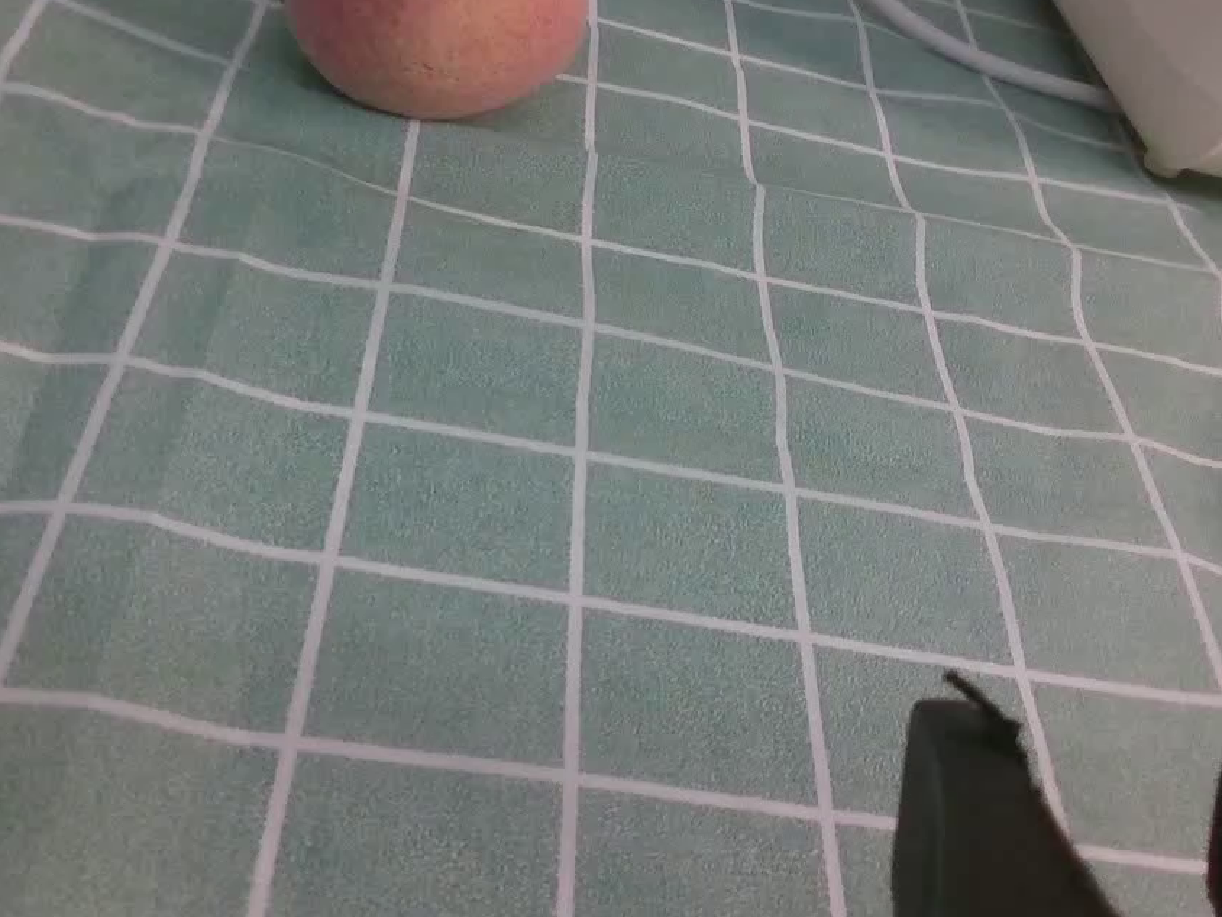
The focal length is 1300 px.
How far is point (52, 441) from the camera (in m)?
0.247
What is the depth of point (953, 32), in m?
0.481
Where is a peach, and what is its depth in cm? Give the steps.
Location: (433, 5)
Edges: (290, 21), (584, 21)
Apparent size = 584 - 290 = 294 px
Real size ≈ 7.4 cm
Distance = focal length · real size / apparent size = 1300 · 7.4 / 294 = 32.7 cm
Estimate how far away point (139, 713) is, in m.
0.213
